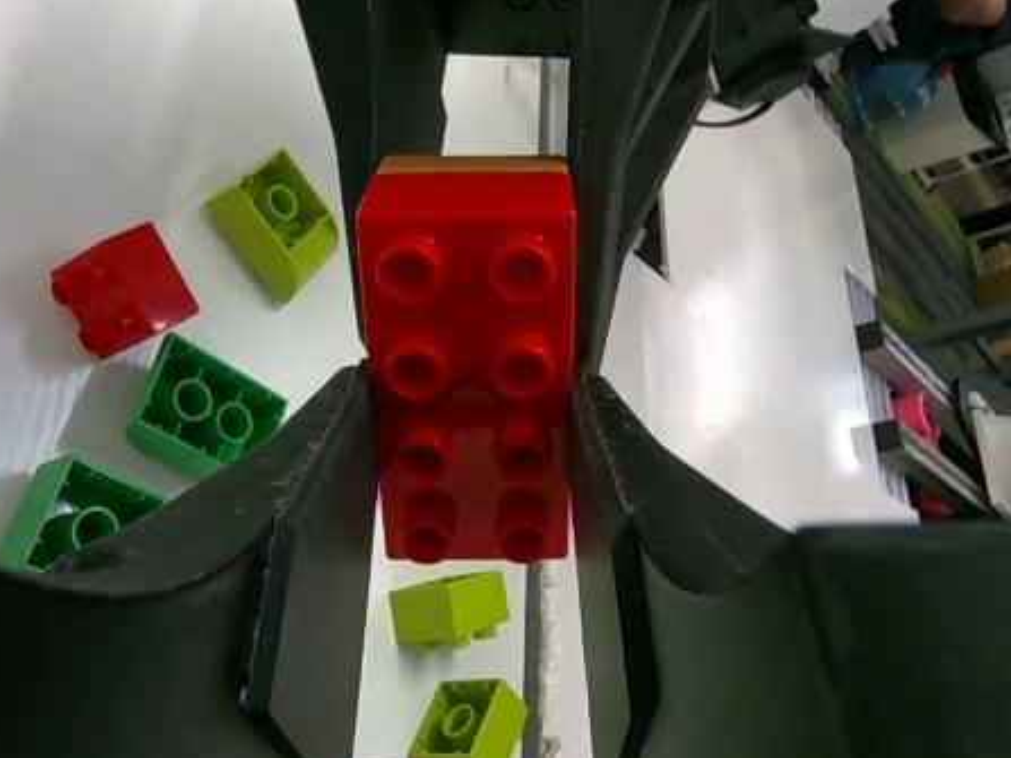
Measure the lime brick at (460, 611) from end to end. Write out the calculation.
Real size ≈ 4.3 cm
Opposite edges: (394, 621), (506, 605)
Apparent size = √((506 − 394)² + (621 − 605)²) = 113 px
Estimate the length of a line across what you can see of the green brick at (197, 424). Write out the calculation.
Real size ≈ 3.5 cm
Opposite edges: (174, 467), (230, 366)
Apparent size = √((230 − 174)² + (467 − 366)²) = 115 px
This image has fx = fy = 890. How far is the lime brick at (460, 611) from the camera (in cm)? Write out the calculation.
Distance from the camera = focal length × real size ÷ apparent size = 890 × 4.3 ÷ 113 = 33.9 cm
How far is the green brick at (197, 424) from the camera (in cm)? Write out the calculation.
Distance from the camera = focal length × real size ÷ apparent size = 890 × 3.5 ÷ 115 = 27.1 cm
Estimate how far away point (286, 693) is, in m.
0.08
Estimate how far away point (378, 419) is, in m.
0.14
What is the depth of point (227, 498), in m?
0.09
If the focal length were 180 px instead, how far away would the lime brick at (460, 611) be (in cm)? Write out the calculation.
Distance from the camera = focal length × real size ÷ apparent size = 180 × 4.3 ÷ 113 = 6.8 cm
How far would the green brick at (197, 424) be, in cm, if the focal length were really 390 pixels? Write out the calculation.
Distance from the camera = focal length × real size ÷ apparent size = 390 × 3.5 ÷ 115 = 11.9 cm
